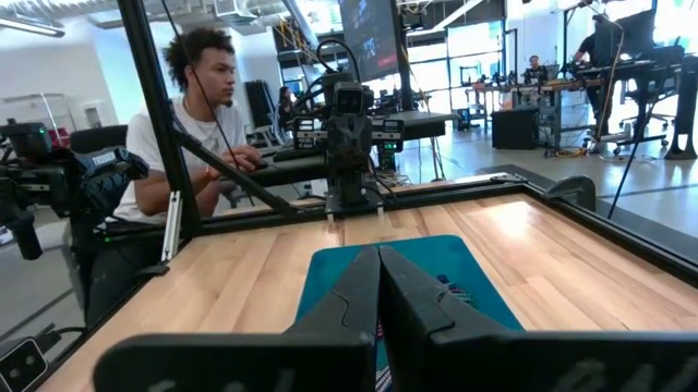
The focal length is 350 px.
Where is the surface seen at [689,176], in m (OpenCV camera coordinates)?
(2.956, -0.188, 3.014)

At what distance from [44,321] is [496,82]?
17.604 feet

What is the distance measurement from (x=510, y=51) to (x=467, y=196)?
505.2 cm

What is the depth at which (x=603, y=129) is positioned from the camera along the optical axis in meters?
3.940

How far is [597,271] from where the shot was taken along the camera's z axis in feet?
1.456

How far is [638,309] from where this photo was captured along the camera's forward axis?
37.0 cm

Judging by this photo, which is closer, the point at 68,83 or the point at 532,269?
the point at 532,269

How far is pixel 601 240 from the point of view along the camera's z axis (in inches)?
20.30

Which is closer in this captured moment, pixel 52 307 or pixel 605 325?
pixel 605 325

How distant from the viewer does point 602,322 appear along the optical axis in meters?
0.358

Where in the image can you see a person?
[202,121]

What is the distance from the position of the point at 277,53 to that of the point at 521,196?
5033 mm

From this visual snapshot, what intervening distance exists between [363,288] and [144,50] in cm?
77.9

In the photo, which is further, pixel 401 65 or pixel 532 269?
pixel 401 65

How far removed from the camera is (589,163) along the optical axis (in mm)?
3590

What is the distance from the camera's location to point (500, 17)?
4835 mm

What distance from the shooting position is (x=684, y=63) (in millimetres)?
3330

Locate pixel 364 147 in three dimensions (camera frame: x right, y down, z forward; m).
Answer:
(0.030, -0.085, 0.587)
